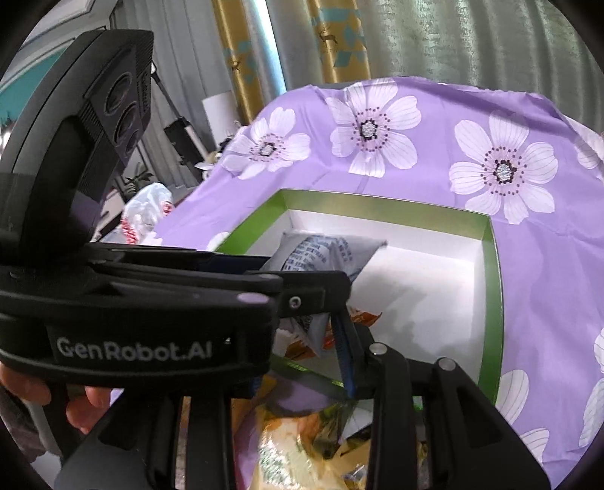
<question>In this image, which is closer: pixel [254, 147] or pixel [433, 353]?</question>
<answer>Pixel [433, 353].</answer>
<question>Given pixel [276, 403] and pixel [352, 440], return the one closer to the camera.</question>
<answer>Pixel [352, 440] is nearer.</answer>
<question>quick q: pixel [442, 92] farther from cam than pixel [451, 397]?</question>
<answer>Yes.</answer>
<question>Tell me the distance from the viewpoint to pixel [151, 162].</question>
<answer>Somewhere near 75.0 inches.</answer>
